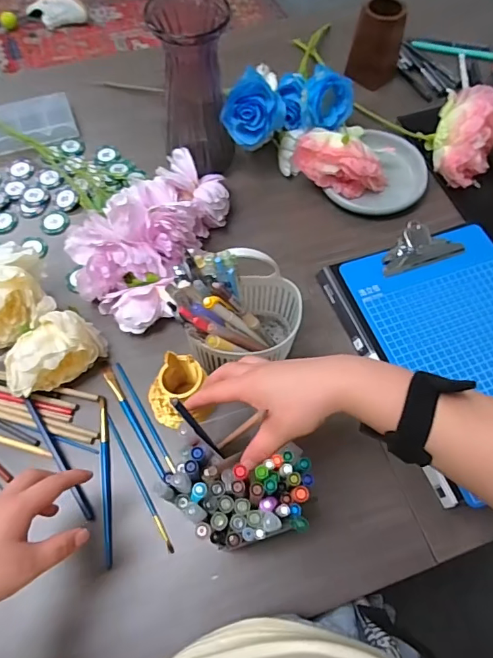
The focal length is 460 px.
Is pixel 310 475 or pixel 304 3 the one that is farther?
pixel 304 3

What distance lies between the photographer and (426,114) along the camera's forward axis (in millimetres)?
701

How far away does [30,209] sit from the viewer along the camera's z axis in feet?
2.123

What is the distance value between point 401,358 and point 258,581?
28.5 cm

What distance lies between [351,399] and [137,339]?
308mm

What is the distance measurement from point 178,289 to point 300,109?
1.245 feet

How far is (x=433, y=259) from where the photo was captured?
600 mm

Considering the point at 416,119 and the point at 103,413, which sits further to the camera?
the point at 416,119

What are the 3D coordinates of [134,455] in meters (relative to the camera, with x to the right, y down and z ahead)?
(-0.121, 0.137, 0.497)

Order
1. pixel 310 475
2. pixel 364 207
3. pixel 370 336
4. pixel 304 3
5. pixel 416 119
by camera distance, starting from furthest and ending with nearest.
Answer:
pixel 304 3, pixel 416 119, pixel 364 207, pixel 370 336, pixel 310 475

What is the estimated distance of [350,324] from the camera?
1.847 ft

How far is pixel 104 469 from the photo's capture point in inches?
19.45

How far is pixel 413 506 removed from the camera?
47.9 centimetres

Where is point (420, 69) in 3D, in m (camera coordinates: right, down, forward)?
(0.291, -0.435, 0.772)

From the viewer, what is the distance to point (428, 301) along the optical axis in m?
0.571

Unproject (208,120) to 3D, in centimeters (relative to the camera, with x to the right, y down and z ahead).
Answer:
(-4.9, -27.1, 59.8)

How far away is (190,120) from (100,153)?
181mm

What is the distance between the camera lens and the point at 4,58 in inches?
77.34

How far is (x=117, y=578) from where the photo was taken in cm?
45.5

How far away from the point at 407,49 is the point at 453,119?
25.9 centimetres

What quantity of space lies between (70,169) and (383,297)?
1.538ft

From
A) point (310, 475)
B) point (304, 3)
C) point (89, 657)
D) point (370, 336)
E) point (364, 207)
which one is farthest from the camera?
point (304, 3)

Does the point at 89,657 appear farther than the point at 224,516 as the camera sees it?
Yes
